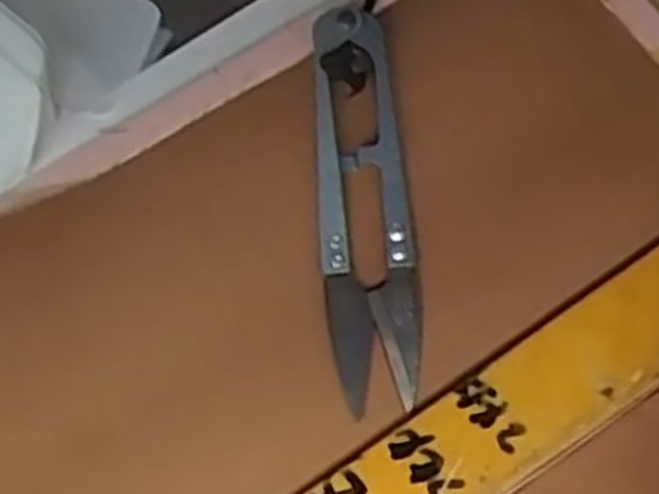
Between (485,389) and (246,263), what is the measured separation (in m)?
0.068

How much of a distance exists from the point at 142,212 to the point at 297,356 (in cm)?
5.6

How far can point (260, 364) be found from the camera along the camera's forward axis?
0.241 meters

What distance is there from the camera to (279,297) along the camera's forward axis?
24.6 centimetres

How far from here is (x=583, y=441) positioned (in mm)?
220

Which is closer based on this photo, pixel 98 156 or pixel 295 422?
pixel 295 422

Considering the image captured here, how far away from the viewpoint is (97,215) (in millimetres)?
256

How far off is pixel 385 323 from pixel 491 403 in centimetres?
3.2

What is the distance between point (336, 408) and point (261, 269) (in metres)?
0.040

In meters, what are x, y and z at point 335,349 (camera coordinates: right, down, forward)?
(0.001, 0.025, 0.239)

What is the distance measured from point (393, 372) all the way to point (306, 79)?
0.083 metres

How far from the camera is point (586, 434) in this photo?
0.220 meters

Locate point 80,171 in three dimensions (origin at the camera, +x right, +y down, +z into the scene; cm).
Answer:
(-6.5, -2.0, 26.0)

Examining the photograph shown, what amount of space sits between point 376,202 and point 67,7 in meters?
0.099

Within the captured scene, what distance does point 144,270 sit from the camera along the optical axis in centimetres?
25.2

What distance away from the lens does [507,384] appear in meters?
0.226

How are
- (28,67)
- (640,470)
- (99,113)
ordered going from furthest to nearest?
(99,113) → (28,67) → (640,470)

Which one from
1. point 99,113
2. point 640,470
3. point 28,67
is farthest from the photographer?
point 99,113

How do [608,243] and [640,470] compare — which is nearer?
[640,470]

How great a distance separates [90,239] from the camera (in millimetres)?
254

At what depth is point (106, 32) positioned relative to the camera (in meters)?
0.270

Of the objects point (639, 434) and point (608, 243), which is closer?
point (639, 434)

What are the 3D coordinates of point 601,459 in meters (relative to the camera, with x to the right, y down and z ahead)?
(0.060, 0.047, 0.219)
